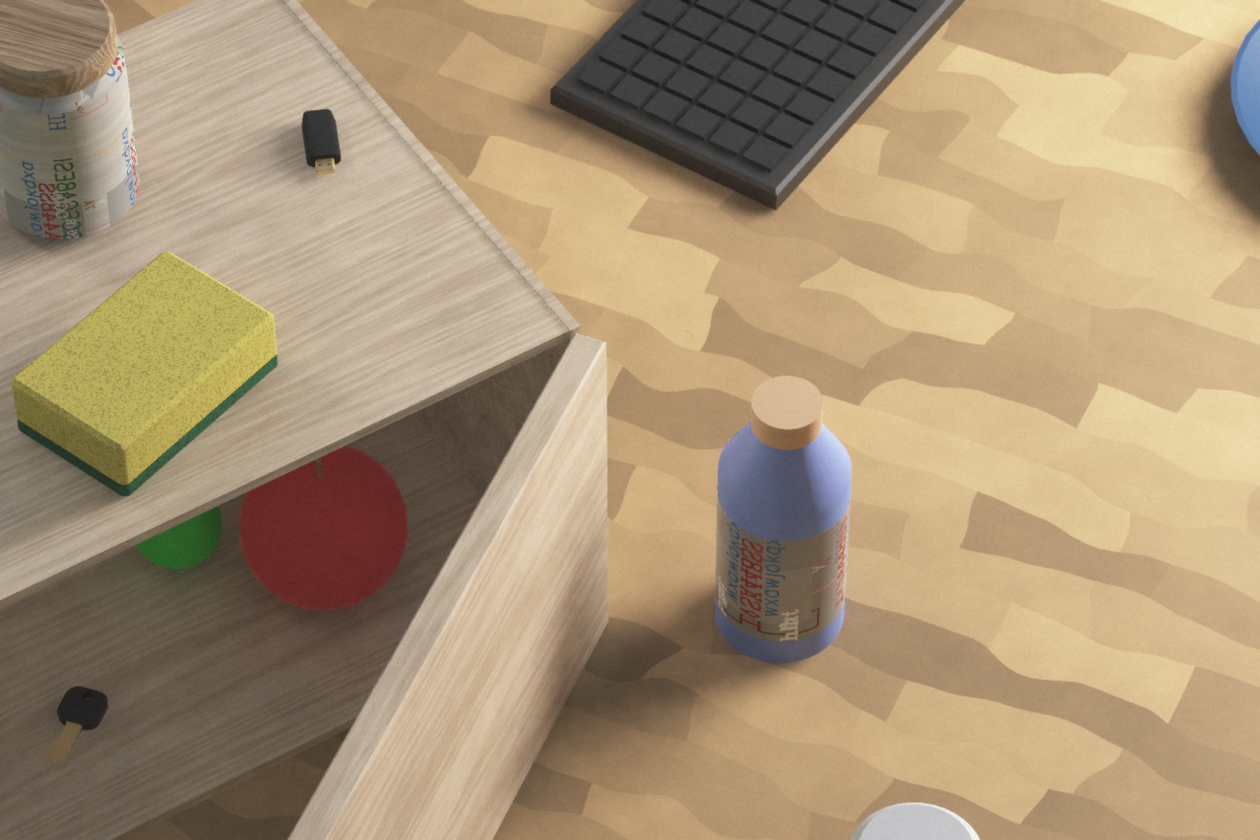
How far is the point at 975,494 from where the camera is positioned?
204.7 centimetres

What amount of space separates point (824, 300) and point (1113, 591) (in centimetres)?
21.5

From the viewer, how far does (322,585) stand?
1956mm

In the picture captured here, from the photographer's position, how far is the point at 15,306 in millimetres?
1871

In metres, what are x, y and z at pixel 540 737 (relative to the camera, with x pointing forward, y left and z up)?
(1.942, 0.038, -0.136)

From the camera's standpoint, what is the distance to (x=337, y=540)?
6.391 feet

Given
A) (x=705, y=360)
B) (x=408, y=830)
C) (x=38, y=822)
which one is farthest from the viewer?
(x=705, y=360)

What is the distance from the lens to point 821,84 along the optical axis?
2198 mm

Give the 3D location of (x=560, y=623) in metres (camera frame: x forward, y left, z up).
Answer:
(1.919, 0.029, -0.086)

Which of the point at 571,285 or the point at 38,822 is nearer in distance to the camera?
the point at 38,822

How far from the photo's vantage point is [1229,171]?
2.182m

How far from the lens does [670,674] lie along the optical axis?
1978mm

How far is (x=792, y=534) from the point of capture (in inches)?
75.50

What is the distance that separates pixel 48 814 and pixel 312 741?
11.7 centimetres

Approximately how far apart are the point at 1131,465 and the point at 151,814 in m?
0.473

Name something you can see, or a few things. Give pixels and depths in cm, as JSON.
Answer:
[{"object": "key", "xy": [77, 718], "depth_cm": 195.1}, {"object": "plug", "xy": [321, 141], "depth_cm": 192.4}]

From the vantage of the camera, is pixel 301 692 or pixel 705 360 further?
pixel 705 360

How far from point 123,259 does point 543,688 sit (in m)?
0.253
